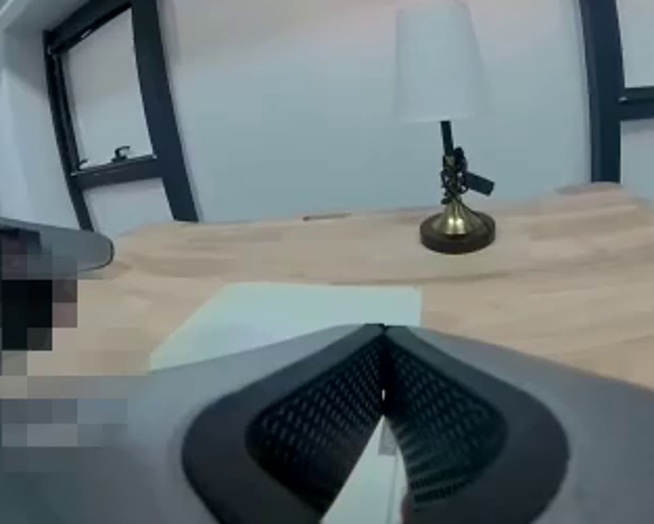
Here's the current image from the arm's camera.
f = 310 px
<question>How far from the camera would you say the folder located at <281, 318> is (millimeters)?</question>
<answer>326 millimeters</answer>
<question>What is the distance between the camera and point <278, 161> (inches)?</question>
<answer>45.2 inches</answer>
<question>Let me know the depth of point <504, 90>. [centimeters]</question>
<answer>76.1 centimeters</answer>
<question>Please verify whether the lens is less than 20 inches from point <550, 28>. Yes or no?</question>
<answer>No</answer>
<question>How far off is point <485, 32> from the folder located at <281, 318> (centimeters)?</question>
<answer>96.6 centimeters</answer>
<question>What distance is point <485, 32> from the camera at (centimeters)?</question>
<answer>69.6 centimeters</answer>
